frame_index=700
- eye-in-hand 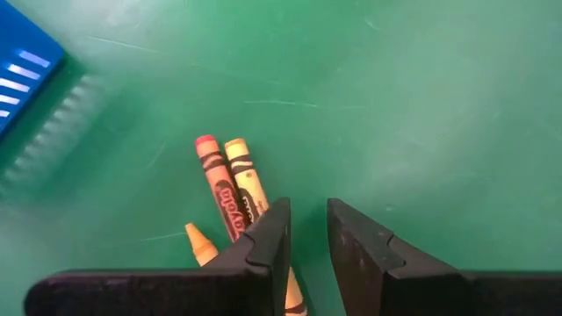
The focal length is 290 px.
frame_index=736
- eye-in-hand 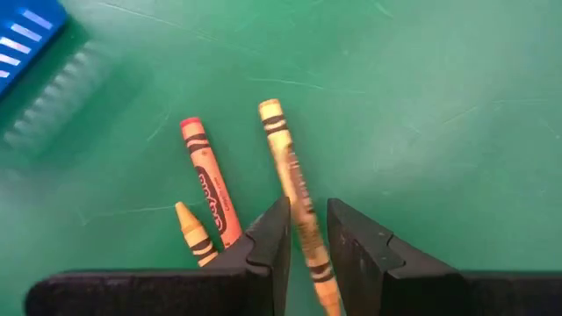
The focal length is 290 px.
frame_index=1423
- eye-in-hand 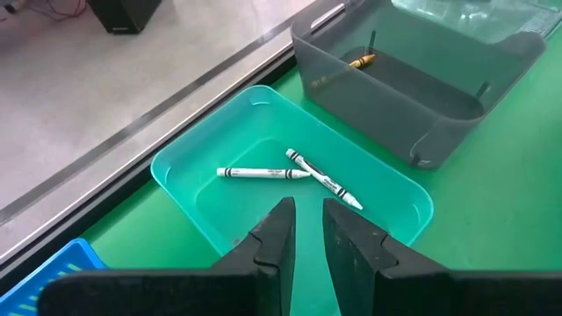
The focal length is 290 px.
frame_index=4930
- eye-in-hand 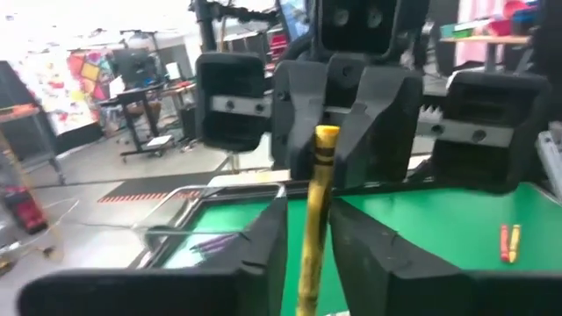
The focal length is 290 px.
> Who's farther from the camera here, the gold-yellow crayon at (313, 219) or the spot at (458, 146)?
For the gold-yellow crayon at (313, 219) versus the spot at (458, 146), the deeper object is the spot at (458, 146).
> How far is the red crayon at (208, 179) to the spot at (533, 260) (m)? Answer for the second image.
A straight line from the red crayon at (208, 179) to the spot at (533, 260) would be 0.135m long.
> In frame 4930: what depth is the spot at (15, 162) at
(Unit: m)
From the look of it, the spot at (15, 162) is 3.079m from the camera.
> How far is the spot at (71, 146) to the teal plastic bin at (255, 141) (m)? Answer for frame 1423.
In the real scene, the spot at (71, 146) and the teal plastic bin at (255, 141) are separated by 1.639m, point to point.
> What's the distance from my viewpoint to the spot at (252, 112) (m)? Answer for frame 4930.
The distance between the lens and the spot at (252, 112) is 0.179m.
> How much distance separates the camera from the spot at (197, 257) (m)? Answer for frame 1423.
The range from the camera to the spot at (197, 257) is 0.250m.
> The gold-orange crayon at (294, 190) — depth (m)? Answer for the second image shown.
Measured from the camera, the gold-orange crayon at (294, 190) is 0.113m away.
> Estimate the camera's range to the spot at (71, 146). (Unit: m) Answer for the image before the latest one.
The spot at (71, 146) appears at a camera distance of 1.511m.
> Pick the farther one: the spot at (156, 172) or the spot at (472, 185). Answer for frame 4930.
Looking at the spot at (156, 172) and the spot at (472, 185), the one further back is the spot at (156, 172).
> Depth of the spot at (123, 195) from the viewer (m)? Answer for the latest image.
Looking through the camera, the spot at (123, 195) is about 3.016m away.
